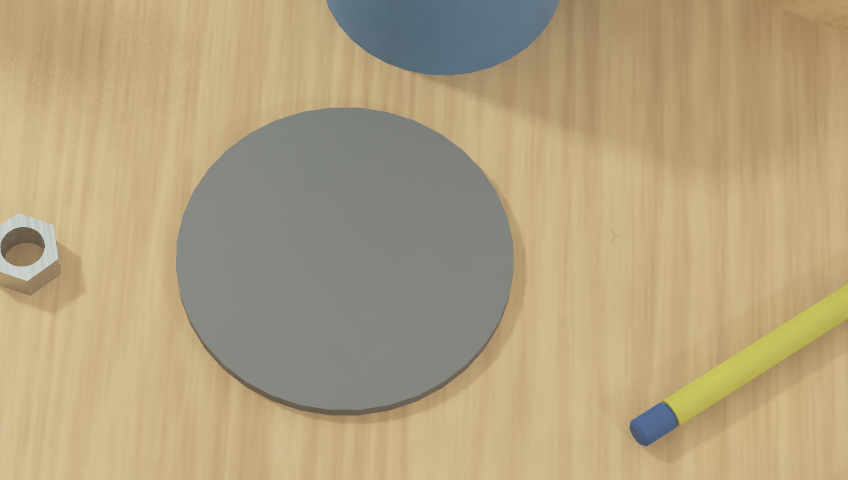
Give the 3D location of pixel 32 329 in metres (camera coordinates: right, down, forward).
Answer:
(-0.112, 0.026, 0.861)

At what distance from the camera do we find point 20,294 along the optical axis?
0.866 metres

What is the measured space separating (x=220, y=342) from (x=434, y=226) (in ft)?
0.236

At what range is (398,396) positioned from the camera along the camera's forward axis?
850 millimetres

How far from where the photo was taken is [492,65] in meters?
0.903

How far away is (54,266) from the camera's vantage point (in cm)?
86.2

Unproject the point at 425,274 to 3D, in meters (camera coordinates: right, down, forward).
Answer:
(0.000, 0.010, 0.867)

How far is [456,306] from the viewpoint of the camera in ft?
2.832

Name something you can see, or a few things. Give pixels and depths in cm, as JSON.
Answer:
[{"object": "coaster", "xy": [344, 261], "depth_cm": 86.9}]

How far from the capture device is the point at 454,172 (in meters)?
0.883

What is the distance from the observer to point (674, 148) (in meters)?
0.893

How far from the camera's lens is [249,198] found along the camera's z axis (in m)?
0.877

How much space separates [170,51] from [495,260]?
0.120 meters

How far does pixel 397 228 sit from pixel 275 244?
0.118ft

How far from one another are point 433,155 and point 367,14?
4.6cm
